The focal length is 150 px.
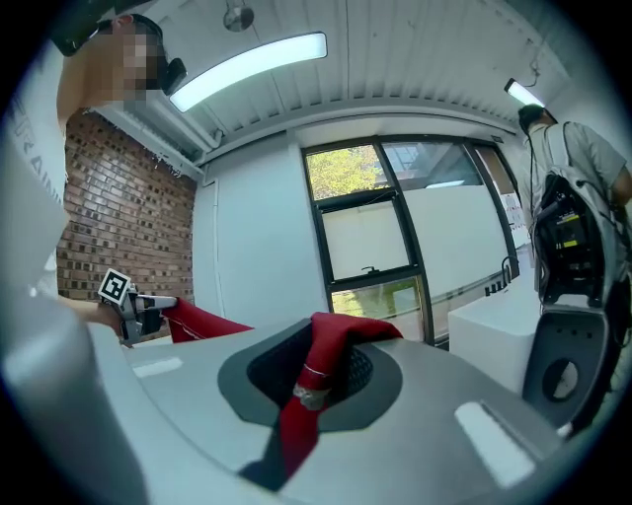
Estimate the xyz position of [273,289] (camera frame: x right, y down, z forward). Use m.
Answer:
(-0.357, 0.335, 1.177)

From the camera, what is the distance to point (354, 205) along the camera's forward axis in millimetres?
1487

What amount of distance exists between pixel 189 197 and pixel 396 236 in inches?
92.92

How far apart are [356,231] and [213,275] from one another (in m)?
1.483

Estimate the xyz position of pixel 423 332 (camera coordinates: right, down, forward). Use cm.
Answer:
(108.3, 85.8, 121.2)

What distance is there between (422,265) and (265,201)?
1601mm

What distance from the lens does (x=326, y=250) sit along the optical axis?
54.36 inches

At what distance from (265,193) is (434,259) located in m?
1.770

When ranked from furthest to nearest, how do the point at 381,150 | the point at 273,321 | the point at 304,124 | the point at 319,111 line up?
the point at 381,150 > the point at 304,124 > the point at 319,111 > the point at 273,321

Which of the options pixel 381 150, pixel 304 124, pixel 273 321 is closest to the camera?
pixel 273 321

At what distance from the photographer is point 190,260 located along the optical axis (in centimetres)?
133.3

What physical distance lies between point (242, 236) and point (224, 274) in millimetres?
405

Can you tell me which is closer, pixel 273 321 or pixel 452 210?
pixel 273 321

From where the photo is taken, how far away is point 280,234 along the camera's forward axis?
1.239 m

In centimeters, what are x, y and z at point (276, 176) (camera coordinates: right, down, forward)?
(-38.4, -70.7, 134.5)

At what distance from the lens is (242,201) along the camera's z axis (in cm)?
136.3

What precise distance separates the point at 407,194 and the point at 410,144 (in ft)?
2.615

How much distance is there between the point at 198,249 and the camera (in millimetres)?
1370

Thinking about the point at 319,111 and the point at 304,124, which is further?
the point at 304,124

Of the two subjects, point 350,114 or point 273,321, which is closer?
point 273,321

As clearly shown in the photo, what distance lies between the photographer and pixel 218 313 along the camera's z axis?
1213 mm

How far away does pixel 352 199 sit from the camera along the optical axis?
56.87 inches

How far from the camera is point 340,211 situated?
1.507 m
